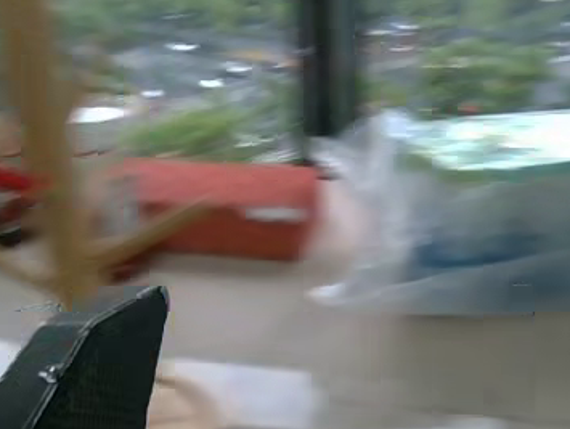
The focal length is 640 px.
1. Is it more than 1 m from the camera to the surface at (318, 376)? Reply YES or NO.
NO.
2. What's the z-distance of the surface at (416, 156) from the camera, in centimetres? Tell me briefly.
The depth of the surface at (416, 156) is 46.2 cm.
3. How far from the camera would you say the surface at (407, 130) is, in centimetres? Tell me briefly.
The distance from the camera to the surface at (407, 130) is 47.9 cm.
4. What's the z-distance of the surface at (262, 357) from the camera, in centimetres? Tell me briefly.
The surface at (262, 357) sits 43.1 cm from the camera.
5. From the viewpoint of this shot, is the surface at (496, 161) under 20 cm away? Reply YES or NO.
NO.
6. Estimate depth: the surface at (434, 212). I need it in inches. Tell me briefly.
The distance between the lens and the surface at (434, 212) is 18.8 in.
